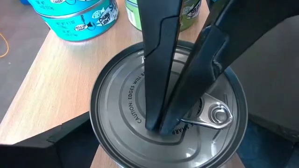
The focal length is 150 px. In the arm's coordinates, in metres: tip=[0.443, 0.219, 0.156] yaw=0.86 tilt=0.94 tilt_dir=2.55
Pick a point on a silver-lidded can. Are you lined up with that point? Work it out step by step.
Silver-lidded can: pixel (117, 93)
Where the gripper would land if lowered vertically: (164, 111)
Gap right in the image ≈ -0.028 m
Gap up in the image ≈ 0.005 m
Image right, in the arm's axes = (cos(yaw), sin(yaw)) = (cos(0.86), sin(0.86)) = (0.652, 0.758)
Image up, in the arm's axes = (-sin(yaw), cos(yaw)) = (-0.758, 0.652)
Move = gap right × image right + gap up × image up = -0.028 × (0.652, 0.758) + 0.005 × (-0.758, 0.652) = (-0.022, -0.018) m
Goal = tip + move = (0.443, 0.219) + (-0.022, -0.018) = (0.421, 0.201) m
Length of the move = √((-0.022)² + (-0.018)²) = 0.028 m
Lined up (within 0.02 m)? 0.028 ≥ 0.02, so no
